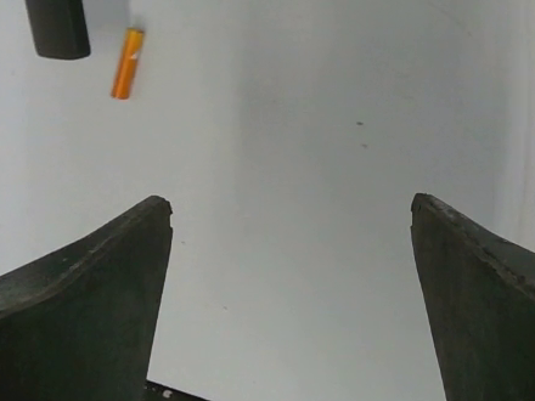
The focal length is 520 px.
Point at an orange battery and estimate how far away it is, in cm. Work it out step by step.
Location: (135, 35)
Endpoints: (119, 99), (136, 29)
Span in the image = sqrt((136 - 119)**2 + (99 - 29)**2) = 72 px
True span ~ 4.3 cm
Distance from the camera = focal length * true span / span in the image = 520 * 4.3 / 72 = 31.1 cm
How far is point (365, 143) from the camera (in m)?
0.26
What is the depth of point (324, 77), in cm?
26.5
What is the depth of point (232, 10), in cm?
28.6
